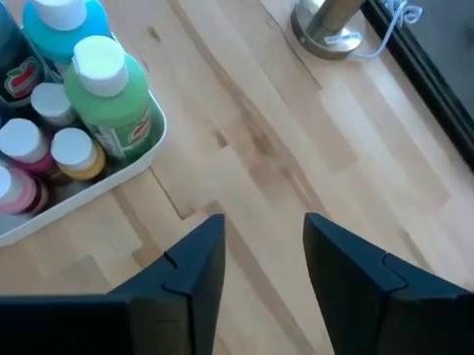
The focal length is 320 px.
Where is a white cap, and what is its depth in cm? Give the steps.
Location: (99, 60)
Opposite edges: (95, 35), (104, 95)
Size in pixels = sqrt((104 - 95)^2 + (95 - 35)^2) = 61 px
Real size: about 3.2 cm
Depth = focal length * real size / size in pixels = 320 * 3.2 / 61 = 16.8 cm
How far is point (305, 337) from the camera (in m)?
0.33
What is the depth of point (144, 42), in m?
0.36
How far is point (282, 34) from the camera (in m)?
0.41
